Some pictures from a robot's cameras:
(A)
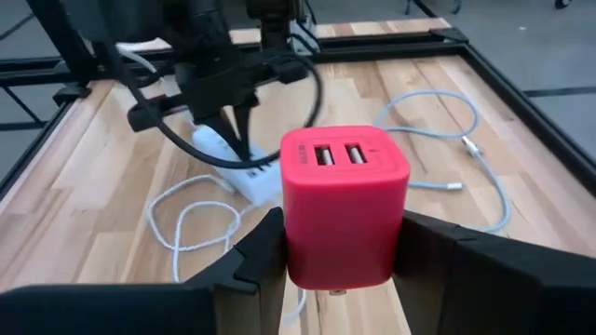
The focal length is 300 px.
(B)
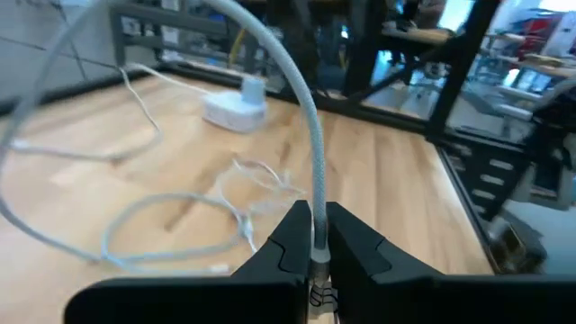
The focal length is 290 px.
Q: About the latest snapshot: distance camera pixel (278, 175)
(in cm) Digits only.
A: 44
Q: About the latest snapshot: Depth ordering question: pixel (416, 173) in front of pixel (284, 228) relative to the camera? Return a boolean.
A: False
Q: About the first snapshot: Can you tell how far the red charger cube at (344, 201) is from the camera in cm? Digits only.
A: 8
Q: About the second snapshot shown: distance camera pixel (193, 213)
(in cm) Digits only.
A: 34
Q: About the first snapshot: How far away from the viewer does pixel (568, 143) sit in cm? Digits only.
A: 40
